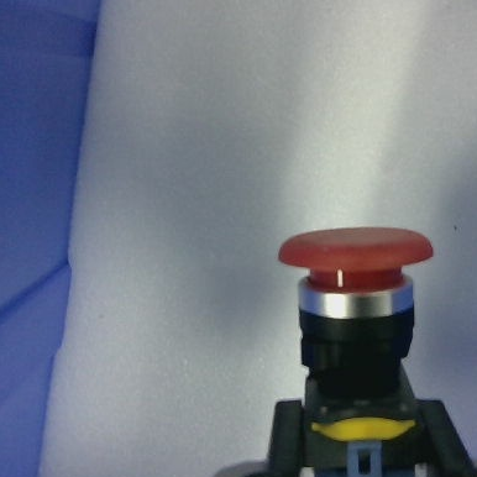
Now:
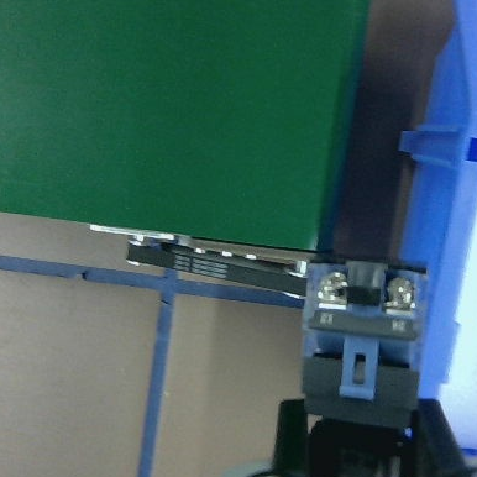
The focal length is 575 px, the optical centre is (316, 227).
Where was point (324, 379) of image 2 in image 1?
moved
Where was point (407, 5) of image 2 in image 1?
out of view
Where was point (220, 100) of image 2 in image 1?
out of view
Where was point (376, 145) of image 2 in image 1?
hidden
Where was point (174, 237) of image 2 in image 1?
out of view
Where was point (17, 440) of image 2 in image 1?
out of view
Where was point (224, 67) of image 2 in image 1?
out of view
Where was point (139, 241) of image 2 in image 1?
out of view
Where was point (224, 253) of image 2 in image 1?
out of view
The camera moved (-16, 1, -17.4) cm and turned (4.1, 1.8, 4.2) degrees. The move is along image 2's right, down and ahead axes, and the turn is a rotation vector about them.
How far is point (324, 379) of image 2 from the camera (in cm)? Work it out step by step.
Match in image 1: it moved, so can't triangulate
Depth: about 15.2 cm
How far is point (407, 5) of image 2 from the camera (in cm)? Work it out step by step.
Match in image 1: out of view, so can't triangulate
Depth: about 37.3 cm
